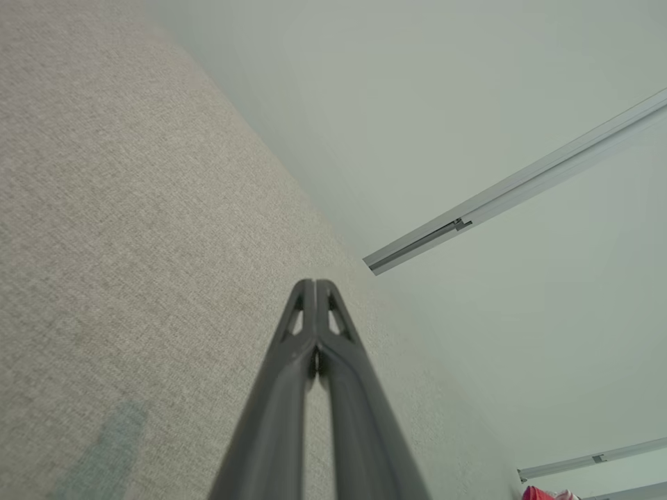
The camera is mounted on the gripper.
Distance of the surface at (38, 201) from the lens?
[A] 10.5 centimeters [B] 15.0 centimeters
B
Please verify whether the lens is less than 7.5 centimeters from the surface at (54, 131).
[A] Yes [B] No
B
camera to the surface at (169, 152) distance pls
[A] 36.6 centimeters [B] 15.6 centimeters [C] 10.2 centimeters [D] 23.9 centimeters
D
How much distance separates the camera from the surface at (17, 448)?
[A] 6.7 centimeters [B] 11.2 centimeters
B
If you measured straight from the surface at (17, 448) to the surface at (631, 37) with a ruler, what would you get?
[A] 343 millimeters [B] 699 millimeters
B
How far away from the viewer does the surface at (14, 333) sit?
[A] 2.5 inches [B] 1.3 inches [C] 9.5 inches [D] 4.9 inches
D
